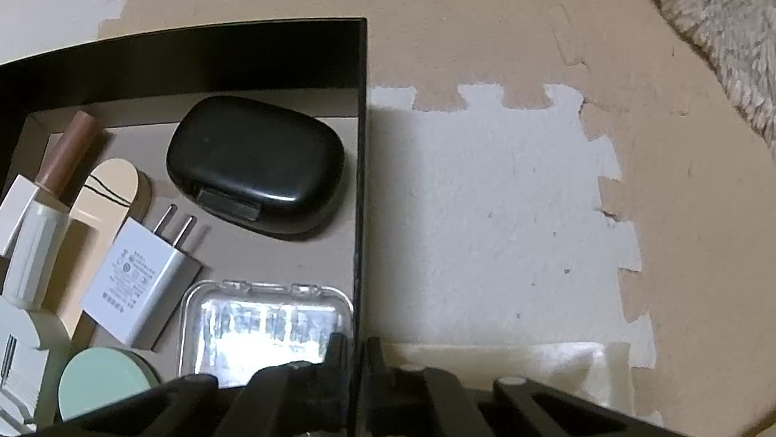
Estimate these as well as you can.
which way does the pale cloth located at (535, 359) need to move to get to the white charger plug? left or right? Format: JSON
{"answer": "left"}
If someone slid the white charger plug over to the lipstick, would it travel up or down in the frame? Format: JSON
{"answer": "up"}
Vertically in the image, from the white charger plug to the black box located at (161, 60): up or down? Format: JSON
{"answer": "up"}
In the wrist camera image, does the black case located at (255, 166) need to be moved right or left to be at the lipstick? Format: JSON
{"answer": "left"}
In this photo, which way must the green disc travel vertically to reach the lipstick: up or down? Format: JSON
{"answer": "up"}
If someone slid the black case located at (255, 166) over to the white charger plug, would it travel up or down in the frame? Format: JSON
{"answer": "down"}
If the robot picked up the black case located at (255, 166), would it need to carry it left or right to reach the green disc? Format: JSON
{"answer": "left"}
